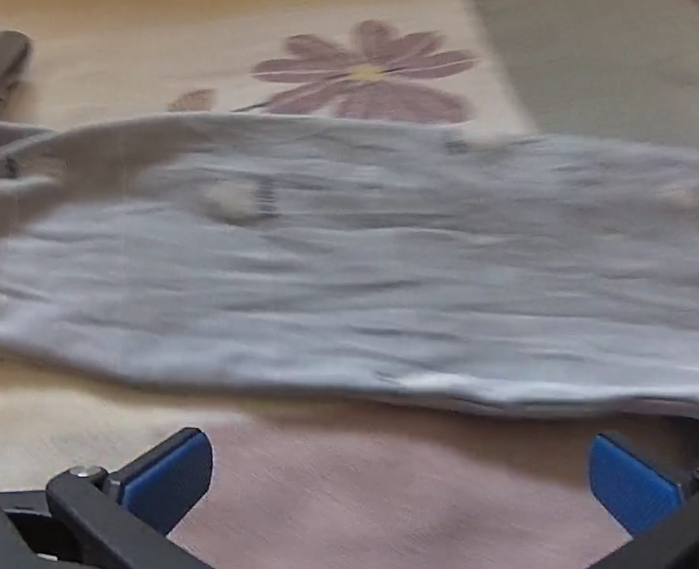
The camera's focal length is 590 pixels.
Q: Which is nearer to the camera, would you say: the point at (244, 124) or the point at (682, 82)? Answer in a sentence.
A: Looking at the point at (244, 124) and the point at (682, 82), what sits nearer the lens is the point at (244, 124).
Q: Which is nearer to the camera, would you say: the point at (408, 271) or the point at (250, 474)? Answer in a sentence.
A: Between the point at (408, 271) and the point at (250, 474), the one closer to the camera is the point at (250, 474).
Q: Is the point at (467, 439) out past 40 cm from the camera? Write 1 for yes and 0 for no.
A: 0
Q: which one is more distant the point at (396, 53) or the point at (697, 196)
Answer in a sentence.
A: Between the point at (697, 196) and the point at (396, 53), the one that lies farther from the camera is the point at (396, 53).
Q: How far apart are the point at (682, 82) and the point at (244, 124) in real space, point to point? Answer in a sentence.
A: The distance of the point at (682, 82) from the point at (244, 124) is about 25.7 cm.
